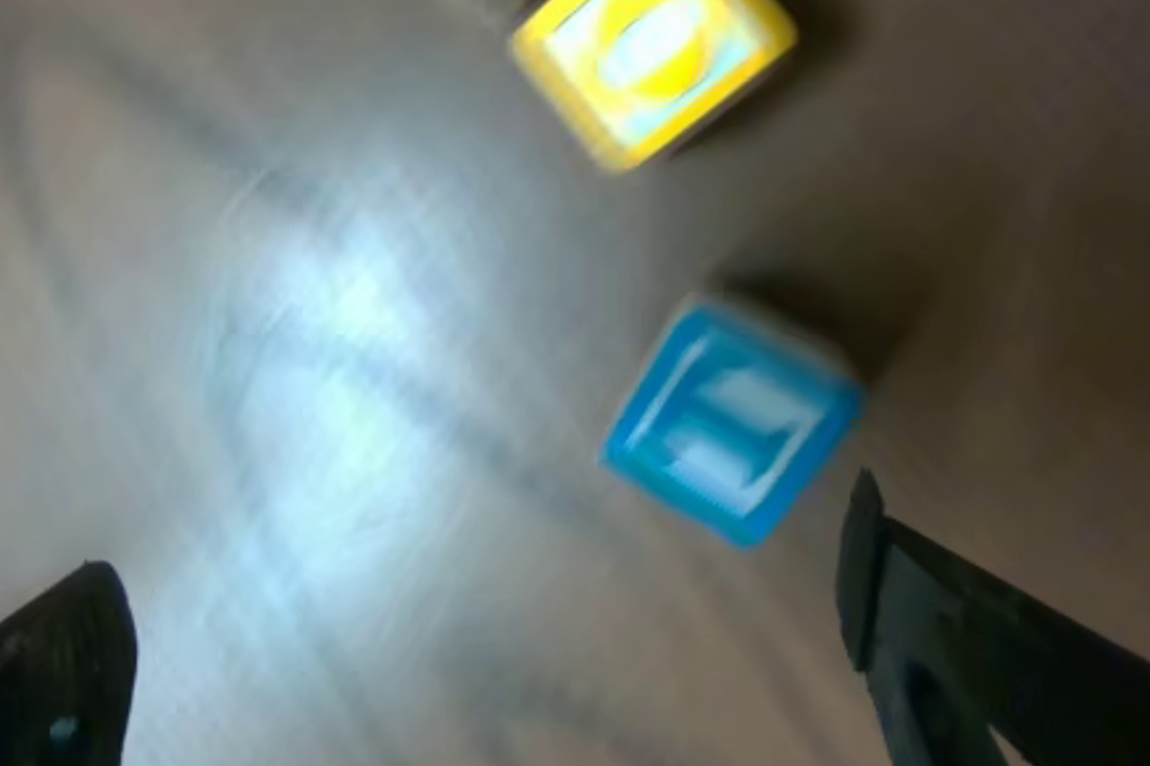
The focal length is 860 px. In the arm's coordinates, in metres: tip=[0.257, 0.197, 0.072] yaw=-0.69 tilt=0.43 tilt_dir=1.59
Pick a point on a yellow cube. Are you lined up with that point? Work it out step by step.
Yellow cube: at (643, 48)
Spot straight below the gripper: (580, 428)
Error right in the picture: about 0.014 m
Error up in the picture: about 0.068 m
Picture right, in the arm's axes = (cos(yaw), sin(yaw)) = (cos(-0.69), sin(-0.69)) = (0.771, -0.637)
Picture up, in the arm's axes = (-sin(yaw), cos(yaw)) = (0.637, 0.771)
Move = error right * picture right + error up * picture up = 0.014 * (0.771, -0.637) + 0.068 * (0.637, 0.771) = (0.054, 0.044) m
Goal = tip + move = (0.257, 0.197) + (0.054, 0.044) = (0.311, 0.241) m
Distance to move = sqrt(0.054^2 + 0.044^2) = 0.070 m
Lined up (within 0.02 m)? 0.070 >= 0.02, so no
